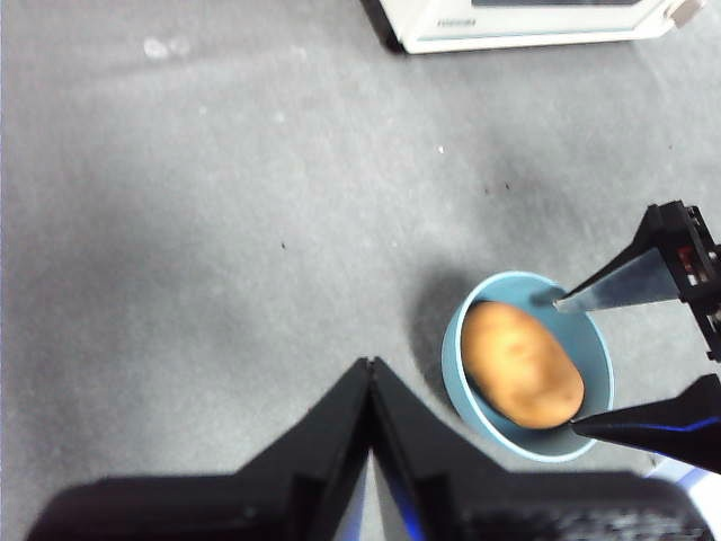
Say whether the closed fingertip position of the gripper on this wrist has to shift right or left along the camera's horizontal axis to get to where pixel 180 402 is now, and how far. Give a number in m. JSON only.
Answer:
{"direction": "left", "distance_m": 0.110}

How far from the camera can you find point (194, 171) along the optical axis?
0.352 metres

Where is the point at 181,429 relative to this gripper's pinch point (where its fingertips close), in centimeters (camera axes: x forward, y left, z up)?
(16.9, 10.7, -6.1)

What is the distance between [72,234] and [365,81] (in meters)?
0.260

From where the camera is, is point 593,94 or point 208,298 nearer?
point 208,298

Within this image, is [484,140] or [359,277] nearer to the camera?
[359,277]

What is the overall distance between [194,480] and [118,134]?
34.1 cm

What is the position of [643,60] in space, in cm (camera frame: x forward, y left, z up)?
(61.2, -32.7, 25.2)

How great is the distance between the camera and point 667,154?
0.562 m

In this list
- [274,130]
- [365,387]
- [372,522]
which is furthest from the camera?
[274,130]

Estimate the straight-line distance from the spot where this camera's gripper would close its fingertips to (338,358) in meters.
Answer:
0.220

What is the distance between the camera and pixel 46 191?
0.312 meters

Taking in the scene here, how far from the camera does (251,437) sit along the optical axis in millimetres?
303

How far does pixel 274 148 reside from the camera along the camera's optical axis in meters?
0.382

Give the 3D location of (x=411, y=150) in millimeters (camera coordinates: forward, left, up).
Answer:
(430, -36, 102)

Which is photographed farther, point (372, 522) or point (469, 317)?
point (469, 317)

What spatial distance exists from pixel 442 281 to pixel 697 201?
1.137ft

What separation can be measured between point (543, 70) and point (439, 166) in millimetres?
196

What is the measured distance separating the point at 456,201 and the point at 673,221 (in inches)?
7.08

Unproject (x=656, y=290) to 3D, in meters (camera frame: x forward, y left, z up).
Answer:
(0.302, -0.169, -0.011)

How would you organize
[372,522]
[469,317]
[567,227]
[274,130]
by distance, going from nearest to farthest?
[372,522]
[469,317]
[274,130]
[567,227]

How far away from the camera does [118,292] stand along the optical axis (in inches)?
12.06

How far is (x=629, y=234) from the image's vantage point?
0.492 m

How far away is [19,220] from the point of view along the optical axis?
0.987ft

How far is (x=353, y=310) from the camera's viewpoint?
14.07 inches

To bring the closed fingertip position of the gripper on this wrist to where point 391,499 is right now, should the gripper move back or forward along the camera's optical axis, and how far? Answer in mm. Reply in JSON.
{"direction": "back", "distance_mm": 29}

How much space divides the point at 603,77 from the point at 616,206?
0.168m
